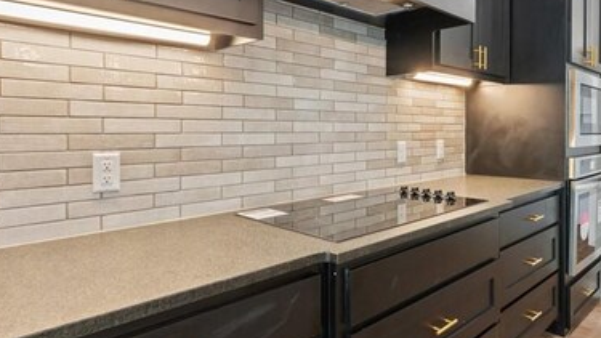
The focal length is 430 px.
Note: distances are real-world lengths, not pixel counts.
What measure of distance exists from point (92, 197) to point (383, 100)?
1.48 m

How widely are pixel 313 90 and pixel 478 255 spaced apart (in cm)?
99

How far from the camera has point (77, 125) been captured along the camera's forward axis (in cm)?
132

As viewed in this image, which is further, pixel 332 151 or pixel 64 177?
pixel 332 151

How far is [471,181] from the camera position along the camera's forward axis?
2497mm

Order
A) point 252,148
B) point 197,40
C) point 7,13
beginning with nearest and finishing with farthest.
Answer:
point 7,13
point 197,40
point 252,148

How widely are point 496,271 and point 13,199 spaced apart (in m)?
1.75

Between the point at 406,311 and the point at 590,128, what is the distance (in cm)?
217

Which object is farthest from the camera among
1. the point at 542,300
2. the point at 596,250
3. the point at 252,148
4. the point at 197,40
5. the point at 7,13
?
the point at 596,250

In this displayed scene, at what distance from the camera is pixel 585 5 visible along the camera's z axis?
2.59m

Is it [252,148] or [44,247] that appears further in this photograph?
[252,148]

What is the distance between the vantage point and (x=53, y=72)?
1.27m

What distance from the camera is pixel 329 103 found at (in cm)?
201

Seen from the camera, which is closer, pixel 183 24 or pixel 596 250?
pixel 183 24

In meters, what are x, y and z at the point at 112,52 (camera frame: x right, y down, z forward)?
(-0.58, -0.37, 1.37)

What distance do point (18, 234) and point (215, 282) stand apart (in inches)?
26.0

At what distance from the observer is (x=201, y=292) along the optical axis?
928mm

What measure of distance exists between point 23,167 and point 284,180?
926mm

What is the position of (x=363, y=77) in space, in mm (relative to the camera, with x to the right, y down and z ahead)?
(327, -472, 2144)

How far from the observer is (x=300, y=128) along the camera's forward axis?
1900 millimetres

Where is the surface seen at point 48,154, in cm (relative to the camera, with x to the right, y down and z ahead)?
(-70, -5, 128)

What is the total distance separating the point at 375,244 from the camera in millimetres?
1245

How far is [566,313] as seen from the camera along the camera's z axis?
8.24 ft
